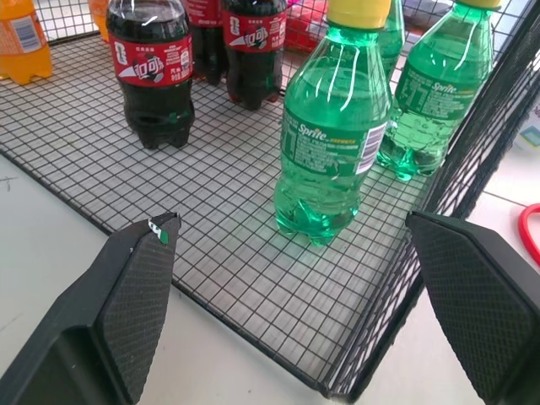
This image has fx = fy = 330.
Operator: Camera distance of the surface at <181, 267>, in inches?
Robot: 8.9 in.
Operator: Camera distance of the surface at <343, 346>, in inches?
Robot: 7.9 in.
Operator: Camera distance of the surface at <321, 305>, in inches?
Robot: 8.7 in.
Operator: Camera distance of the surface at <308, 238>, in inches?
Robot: 10.2 in.
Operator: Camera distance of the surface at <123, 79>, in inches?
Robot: 10.2 in.
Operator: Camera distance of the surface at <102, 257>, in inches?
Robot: 2.7 in.
